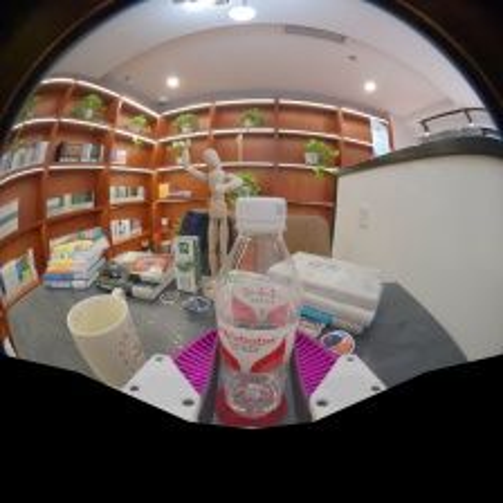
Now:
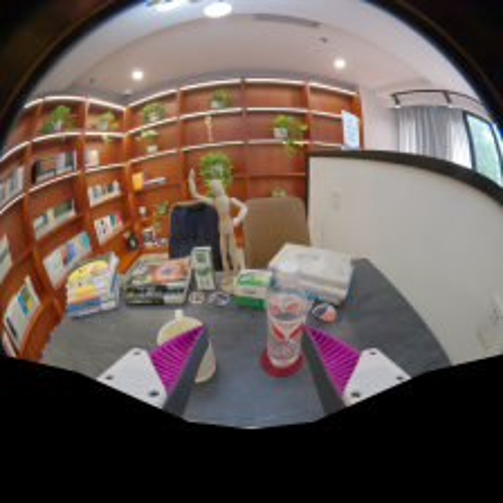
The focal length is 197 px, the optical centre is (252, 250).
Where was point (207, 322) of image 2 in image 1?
[169, 326]
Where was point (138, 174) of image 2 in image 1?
[164, 184]
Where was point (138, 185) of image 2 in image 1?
[163, 195]
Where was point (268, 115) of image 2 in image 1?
[300, 139]
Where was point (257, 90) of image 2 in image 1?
[290, 113]
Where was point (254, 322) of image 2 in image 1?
hidden
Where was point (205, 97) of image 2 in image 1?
[239, 115]
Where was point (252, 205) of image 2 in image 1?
hidden
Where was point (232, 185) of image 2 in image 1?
hidden
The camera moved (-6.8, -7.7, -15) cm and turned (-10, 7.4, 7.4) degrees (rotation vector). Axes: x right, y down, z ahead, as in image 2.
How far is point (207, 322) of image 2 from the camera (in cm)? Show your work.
Same point in image 1: (169, 326)
Lens distortion: too large to triangulate
Depth by eye: about 47.4 cm
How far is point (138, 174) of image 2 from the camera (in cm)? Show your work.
Same point in image 1: (164, 184)
Lens distortion: too large to triangulate
Depth by eye: about 206.3 cm
